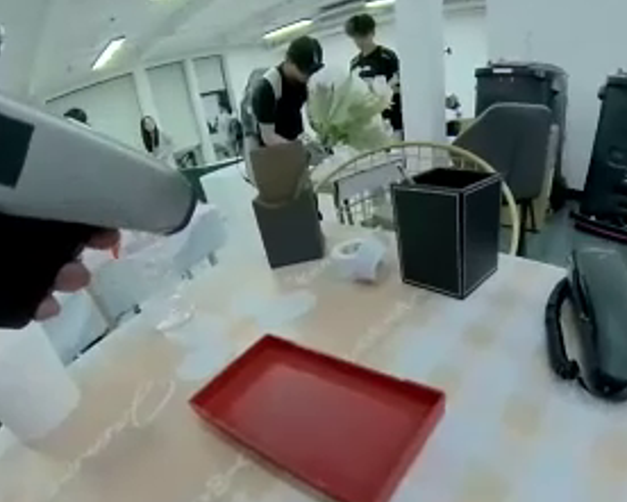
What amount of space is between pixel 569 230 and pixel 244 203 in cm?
318.6

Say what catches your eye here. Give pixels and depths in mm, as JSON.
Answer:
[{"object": "red tray", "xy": [319, 419], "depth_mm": 242}]

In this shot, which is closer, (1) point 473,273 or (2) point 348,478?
(2) point 348,478

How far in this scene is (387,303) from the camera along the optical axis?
37.4 centimetres

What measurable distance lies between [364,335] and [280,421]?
12.1 centimetres

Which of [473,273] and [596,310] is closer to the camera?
[596,310]

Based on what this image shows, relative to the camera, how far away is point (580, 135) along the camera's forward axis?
85.88 inches

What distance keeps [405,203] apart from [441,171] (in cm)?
7.3

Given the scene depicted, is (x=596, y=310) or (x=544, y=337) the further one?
(x=544, y=337)

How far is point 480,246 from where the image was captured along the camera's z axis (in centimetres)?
34.1

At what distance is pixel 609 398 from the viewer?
0.169m

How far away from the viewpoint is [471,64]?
2974mm

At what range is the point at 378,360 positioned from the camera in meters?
0.291

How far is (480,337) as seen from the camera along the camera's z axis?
0.923 ft

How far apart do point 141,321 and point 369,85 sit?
45.4 cm

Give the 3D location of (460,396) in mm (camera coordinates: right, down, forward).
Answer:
(108, 106, 225)

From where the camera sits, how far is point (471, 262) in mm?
337

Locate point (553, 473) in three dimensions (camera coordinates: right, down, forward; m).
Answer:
(0.142, 0.129, 0.142)
